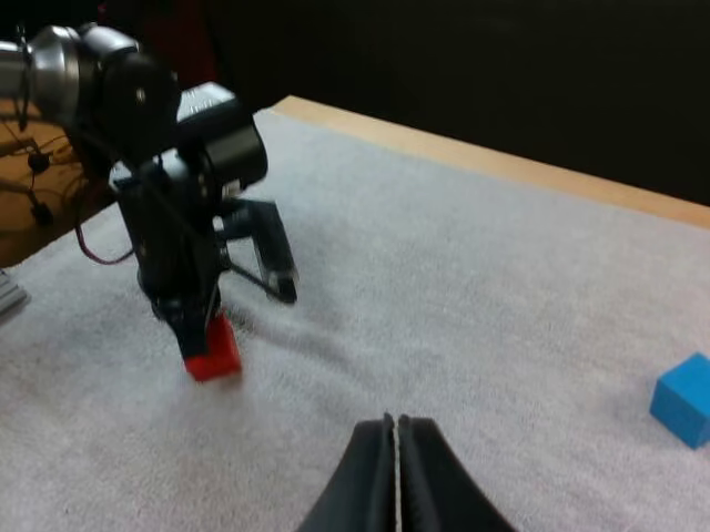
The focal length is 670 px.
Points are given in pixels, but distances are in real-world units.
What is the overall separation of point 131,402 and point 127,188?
0.676 ft

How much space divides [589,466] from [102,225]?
57.7 centimetres

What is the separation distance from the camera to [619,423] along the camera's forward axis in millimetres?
484

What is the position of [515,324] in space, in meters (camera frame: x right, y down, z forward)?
(0.128, 0.040, 0.570)

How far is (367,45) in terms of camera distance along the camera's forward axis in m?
1.11

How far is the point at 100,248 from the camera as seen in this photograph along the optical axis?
29.13 inches

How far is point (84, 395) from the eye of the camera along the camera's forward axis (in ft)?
1.91

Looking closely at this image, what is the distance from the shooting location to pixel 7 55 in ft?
1.24

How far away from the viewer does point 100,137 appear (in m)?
0.41

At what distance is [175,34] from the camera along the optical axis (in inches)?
59.18

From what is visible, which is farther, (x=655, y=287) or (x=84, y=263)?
(x=84, y=263)

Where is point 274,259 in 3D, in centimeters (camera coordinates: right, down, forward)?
(-6.5, -1.2, 49.6)

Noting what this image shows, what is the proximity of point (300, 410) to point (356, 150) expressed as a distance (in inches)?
15.10

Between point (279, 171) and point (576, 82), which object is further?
point (576, 82)

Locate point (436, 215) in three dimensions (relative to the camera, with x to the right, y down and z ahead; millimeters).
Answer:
(76, -63, 695)

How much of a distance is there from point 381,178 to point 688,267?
1.079 ft

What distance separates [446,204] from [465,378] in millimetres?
234

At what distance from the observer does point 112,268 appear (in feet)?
2.33

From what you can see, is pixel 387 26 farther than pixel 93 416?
Yes

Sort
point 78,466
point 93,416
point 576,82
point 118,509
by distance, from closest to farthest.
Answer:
point 118,509, point 78,466, point 93,416, point 576,82

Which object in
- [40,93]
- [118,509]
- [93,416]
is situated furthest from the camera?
[93,416]

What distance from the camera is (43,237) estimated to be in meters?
2.20

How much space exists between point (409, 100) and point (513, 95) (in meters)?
0.17
